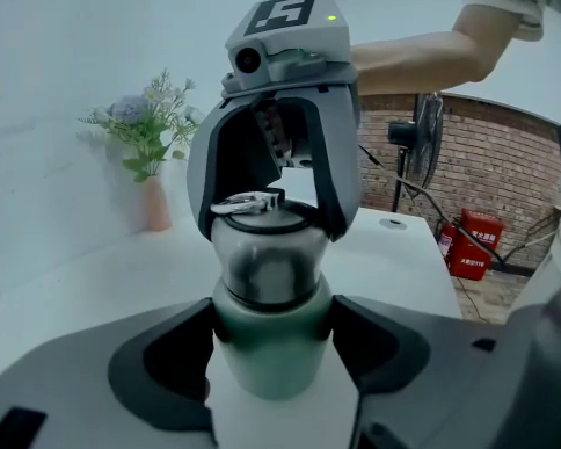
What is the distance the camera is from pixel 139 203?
350mm

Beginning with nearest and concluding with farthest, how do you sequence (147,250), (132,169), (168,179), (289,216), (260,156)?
1. (289,216)
2. (260,156)
3. (132,169)
4. (147,250)
5. (168,179)

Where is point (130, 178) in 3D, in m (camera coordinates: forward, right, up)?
(0.317, -0.347, 0.105)

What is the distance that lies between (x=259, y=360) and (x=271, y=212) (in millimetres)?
91

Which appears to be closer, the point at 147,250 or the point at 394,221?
the point at 147,250

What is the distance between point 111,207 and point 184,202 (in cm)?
19.5

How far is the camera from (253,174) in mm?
138

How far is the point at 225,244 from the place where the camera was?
82mm

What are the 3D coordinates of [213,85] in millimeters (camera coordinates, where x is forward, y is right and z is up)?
(434, -204, 438)

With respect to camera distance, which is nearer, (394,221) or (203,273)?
(203,273)

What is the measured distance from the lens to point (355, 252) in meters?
0.295

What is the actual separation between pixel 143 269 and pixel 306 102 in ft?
1.070

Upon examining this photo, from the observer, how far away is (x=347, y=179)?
0.072 m

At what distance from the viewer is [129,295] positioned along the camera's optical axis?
189mm

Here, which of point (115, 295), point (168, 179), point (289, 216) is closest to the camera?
point (289, 216)

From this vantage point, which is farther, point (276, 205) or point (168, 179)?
point (168, 179)

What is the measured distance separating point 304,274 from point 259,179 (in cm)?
9.4

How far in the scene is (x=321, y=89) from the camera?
96mm

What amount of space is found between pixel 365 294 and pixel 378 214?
12.09 inches

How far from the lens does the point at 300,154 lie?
161 millimetres

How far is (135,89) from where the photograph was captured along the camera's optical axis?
259mm

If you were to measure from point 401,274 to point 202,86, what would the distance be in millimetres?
659

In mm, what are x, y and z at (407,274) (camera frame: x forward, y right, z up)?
(235, 194, -77)
